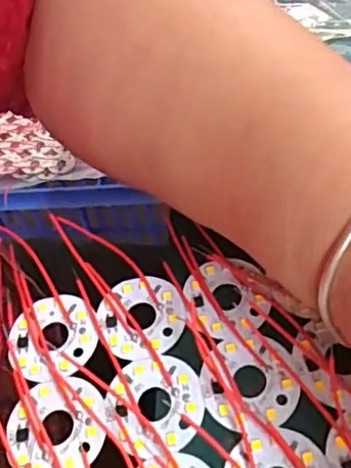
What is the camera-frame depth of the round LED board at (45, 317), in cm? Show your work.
Edge pixels: (8, 339), (98, 339)
Actual span across the line of sight ≈ 3.1 cm
Span in the image = 98 − 8 = 90 px
Focal length ≈ 580 px
Distance from the camera = focal length × actual span / span in the image = 580 × 3.1 / 90 = 20.0 cm
